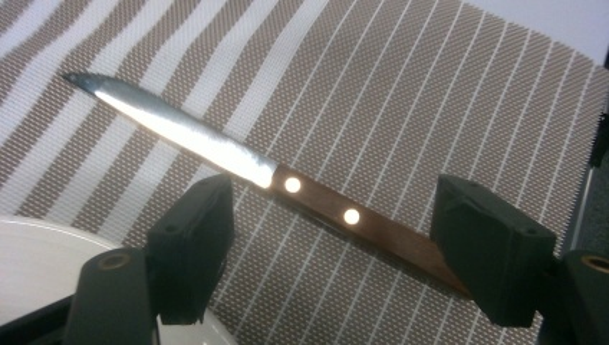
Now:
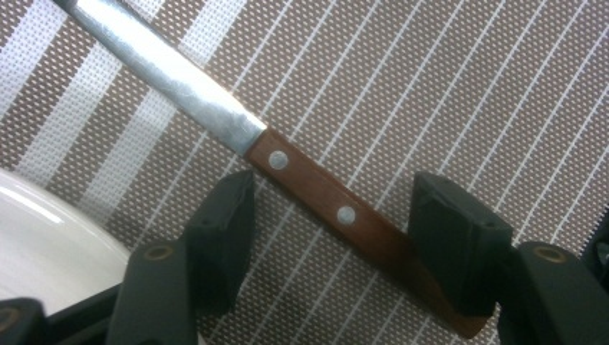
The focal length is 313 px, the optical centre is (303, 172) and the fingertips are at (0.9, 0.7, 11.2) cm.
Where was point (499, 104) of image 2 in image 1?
[466, 146]
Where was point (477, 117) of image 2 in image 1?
[452, 156]
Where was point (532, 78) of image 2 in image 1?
[487, 126]
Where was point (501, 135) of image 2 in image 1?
[473, 169]
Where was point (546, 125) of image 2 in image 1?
[505, 159]
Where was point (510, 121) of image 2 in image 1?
[477, 158]
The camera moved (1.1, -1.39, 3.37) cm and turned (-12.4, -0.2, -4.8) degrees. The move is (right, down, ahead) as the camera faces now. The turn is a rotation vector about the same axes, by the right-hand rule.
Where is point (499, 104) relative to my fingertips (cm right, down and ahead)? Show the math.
In image 1: (466, 146)
Lens distortion: small
Without the rotation = (466, 146) rotated by (12.4, 0.2, 4.8) degrees = (478, 90)
Shift in x = 478 − 499 = -21 px
Pixels from centre = 478 − 303 = 175 px
Depth = (focal length × move right − pixels from centre × move ahead) / shift = (313 × 1.1 − 175 × 3.37) / (-21) = (344.3 − 589.75) / (-21) = -245.45 / (-21) = 11.7 cm
Right of the camera = (x − centre x) × depth / focal length = (499 − 303) × 11.7 / 313 = 7.3 cm
Down from the camera = (y − centre y) × depth / focal length = (104 − 172) × 11.7 / 313 = -2.5 cm
Offset = (right, down, depth) − fingertips = (7.3, -2.5, 11.7) − (0.9, 0.7, 11.2) = (6.4, -3.2, 0.5) cm
Between the fingers? no
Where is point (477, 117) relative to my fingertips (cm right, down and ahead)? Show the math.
In image 1: (452, 156)
Lens distortion: small, but the parallax is too slight for a reliable depth
Estimated depth ≈ 11.9 cm
Right of the camera = (x − centre x) × depth / focal length = (477 − 303) × 11.9 / 313 = 6.6 cm
Down from the camera = (y − centre y) × depth / focal length = (117 − 172) × 11.9 / 313 = -2.1 cm
Offset = (right, down, depth) − fingertips = (6.6, -2.1, 11.9) − (0.9, 0.7, 11.2) = (5.7, -2.8, 0.7) cm
Between the fingers? no
